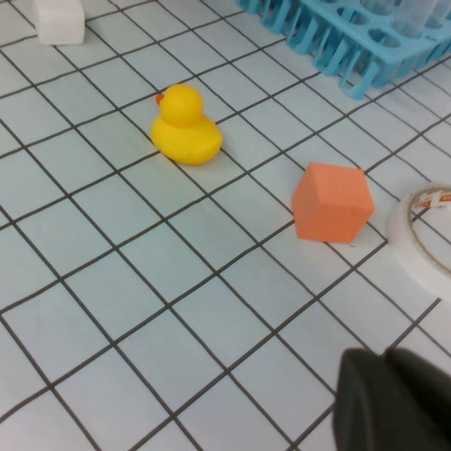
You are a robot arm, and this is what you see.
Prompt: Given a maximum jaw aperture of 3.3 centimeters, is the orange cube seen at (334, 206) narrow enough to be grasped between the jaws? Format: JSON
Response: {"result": false}

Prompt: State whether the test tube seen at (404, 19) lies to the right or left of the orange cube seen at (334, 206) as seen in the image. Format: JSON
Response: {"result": "right"}

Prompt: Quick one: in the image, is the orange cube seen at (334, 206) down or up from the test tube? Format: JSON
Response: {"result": "down"}

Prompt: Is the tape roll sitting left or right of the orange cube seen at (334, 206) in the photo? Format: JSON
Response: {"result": "right"}

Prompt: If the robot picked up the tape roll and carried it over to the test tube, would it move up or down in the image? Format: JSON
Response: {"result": "up"}

